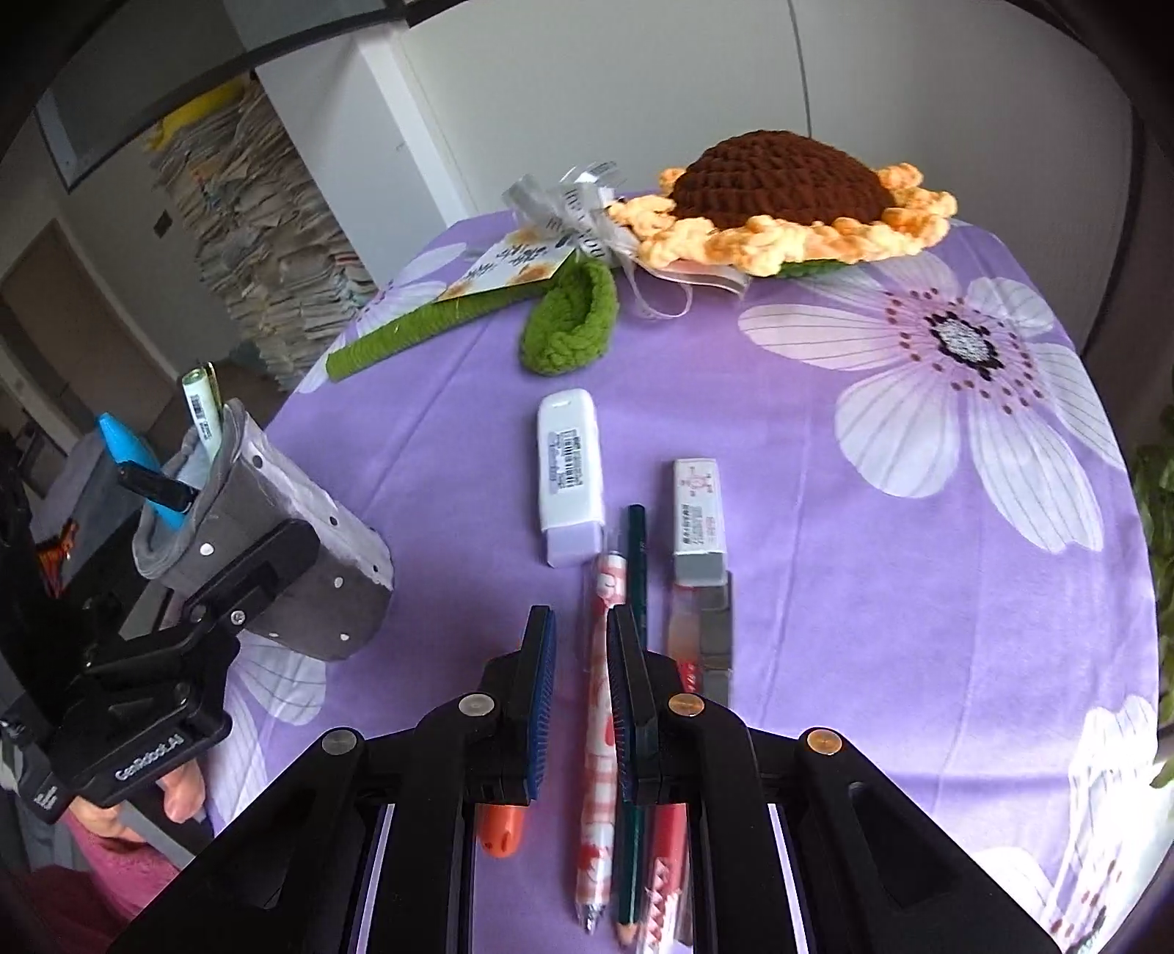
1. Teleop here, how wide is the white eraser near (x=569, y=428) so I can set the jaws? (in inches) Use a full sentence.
For the white eraser near (x=569, y=428), the width is 1.0 in.
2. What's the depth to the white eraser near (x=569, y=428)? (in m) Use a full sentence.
The distance from the camera to the white eraser near (x=569, y=428) is 0.184 m.
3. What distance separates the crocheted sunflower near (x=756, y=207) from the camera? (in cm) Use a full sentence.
From where the picture was taken, the crocheted sunflower near (x=756, y=207) is about 17.7 cm away.
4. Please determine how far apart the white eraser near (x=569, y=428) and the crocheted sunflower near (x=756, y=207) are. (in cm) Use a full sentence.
The real-world distance between the white eraser near (x=569, y=428) and the crocheted sunflower near (x=756, y=207) is approximately 14.7 cm.
